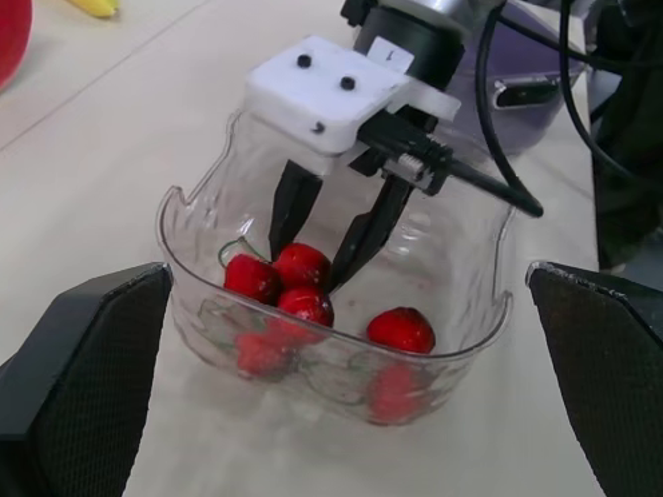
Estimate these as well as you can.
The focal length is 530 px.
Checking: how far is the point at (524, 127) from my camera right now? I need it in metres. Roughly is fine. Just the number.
0.40
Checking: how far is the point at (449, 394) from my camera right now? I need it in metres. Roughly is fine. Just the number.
0.26
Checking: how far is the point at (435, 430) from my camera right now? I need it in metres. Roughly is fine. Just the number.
0.25
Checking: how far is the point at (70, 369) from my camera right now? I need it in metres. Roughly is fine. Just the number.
0.06
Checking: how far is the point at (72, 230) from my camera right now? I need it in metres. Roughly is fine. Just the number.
0.29
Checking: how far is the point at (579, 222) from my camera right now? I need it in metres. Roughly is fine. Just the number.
0.39
